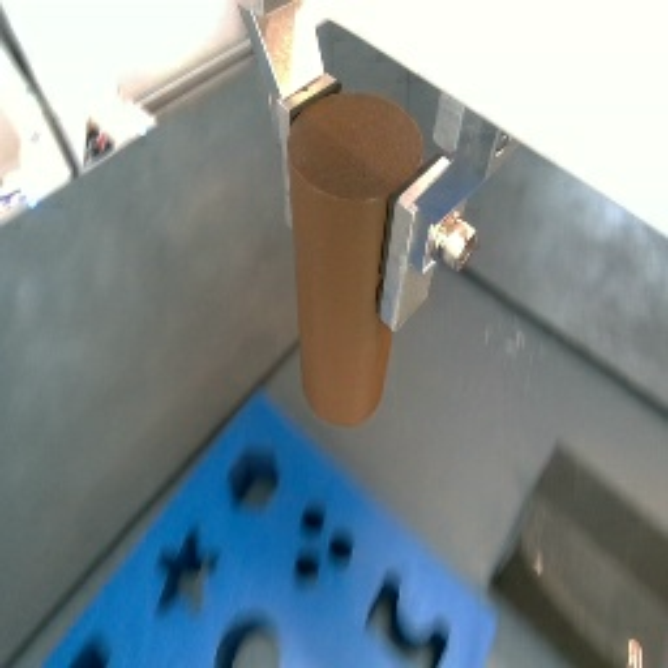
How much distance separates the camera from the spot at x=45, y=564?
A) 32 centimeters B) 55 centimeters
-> A) 32 centimeters
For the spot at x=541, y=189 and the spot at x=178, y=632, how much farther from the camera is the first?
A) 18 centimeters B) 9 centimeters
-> A) 18 centimeters
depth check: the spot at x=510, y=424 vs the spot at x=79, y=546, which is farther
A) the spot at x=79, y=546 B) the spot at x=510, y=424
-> B) the spot at x=510, y=424
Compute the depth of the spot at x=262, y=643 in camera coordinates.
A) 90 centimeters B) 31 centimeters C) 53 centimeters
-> B) 31 centimeters
